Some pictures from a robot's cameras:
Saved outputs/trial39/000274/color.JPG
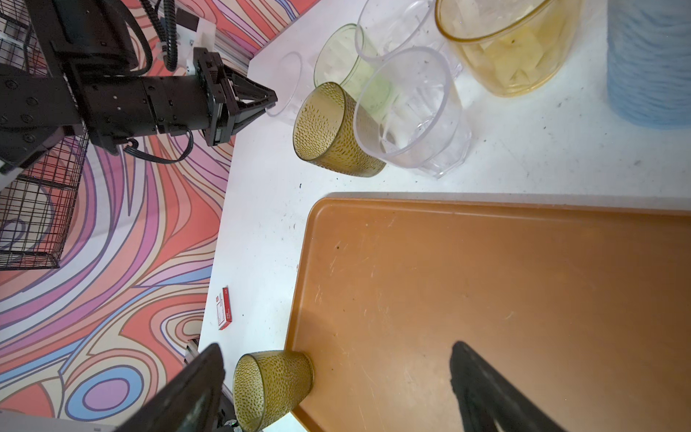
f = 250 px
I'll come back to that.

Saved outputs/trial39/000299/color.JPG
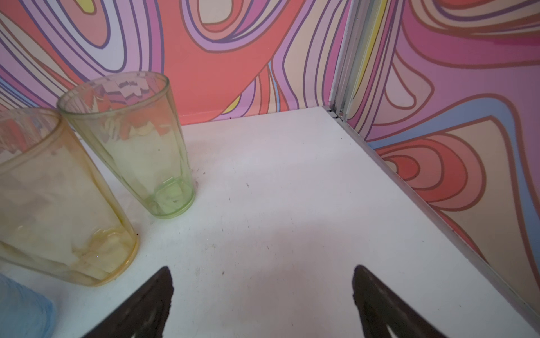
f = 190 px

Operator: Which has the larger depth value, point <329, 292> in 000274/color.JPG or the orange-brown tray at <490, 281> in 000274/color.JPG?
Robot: Point <329, 292> in 000274/color.JPG
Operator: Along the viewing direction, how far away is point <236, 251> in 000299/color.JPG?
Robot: 0.203m
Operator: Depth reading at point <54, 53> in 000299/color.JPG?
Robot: 0.312m
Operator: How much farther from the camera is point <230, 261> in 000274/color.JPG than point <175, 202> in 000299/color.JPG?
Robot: 0.304m
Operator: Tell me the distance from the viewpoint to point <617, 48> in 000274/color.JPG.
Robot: 0.134m
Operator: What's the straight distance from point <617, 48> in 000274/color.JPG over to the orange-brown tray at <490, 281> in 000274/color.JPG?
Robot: 0.153m
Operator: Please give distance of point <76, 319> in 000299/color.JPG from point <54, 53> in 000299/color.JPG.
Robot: 0.380m
